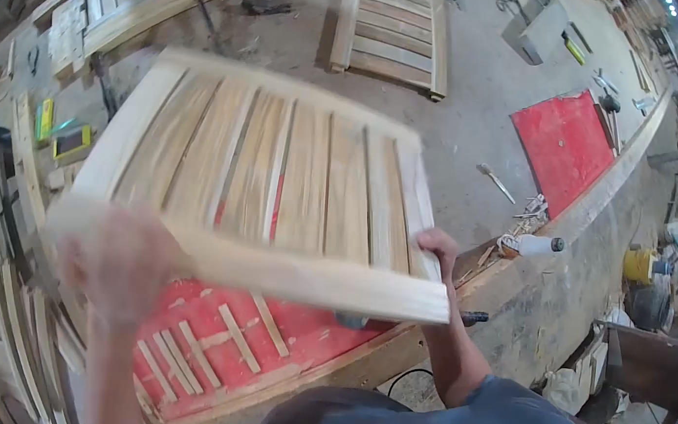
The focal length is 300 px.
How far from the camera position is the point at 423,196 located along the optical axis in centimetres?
39.6

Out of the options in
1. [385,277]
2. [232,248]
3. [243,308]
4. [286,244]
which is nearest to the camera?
[232,248]

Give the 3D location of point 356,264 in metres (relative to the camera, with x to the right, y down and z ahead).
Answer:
(0.017, 0.051, 0.292)

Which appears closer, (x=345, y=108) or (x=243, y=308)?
(x=345, y=108)

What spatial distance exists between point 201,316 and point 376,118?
53.0 cm

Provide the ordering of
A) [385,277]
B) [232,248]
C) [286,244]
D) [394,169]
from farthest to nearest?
[394,169] → [385,277] → [286,244] → [232,248]

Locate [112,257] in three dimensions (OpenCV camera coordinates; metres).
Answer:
(-0.158, 0.030, 0.166)

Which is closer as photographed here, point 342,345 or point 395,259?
point 395,259

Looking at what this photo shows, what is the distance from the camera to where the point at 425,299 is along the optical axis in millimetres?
307

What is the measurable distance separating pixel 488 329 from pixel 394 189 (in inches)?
61.30

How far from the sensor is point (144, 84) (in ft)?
0.957

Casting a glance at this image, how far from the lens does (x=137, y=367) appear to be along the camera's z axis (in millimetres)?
527

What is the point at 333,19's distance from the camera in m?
0.673

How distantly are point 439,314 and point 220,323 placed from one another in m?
0.478

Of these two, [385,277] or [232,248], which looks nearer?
[232,248]

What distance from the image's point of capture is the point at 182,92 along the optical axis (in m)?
0.308

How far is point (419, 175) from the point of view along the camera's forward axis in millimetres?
417

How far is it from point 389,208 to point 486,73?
713 millimetres

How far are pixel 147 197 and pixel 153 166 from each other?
3.6 cm

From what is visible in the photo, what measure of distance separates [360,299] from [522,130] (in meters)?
0.807

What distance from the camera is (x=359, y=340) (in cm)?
63.7

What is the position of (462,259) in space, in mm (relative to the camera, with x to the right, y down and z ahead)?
(312, 113, 704)

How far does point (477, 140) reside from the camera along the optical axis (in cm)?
74.3
